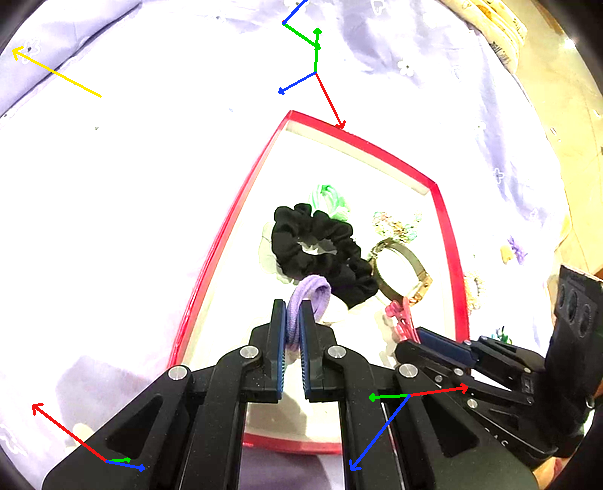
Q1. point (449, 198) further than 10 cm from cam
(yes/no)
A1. yes

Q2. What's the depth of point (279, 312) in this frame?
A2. 11 cm

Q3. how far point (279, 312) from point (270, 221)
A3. 9 cm

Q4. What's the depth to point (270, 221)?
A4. 17 cm

